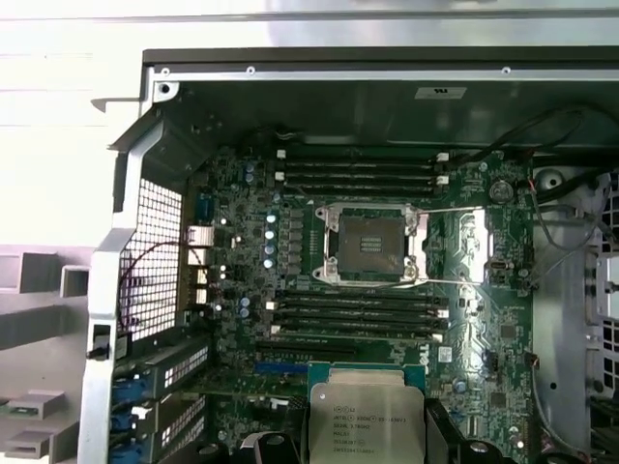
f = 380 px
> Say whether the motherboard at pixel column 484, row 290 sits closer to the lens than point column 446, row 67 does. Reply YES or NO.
NO
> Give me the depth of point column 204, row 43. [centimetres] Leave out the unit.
22
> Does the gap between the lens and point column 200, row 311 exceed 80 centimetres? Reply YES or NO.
NO
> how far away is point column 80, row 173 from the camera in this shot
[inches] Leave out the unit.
16
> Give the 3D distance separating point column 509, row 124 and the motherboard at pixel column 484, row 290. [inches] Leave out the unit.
6
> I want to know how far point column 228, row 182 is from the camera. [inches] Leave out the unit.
14
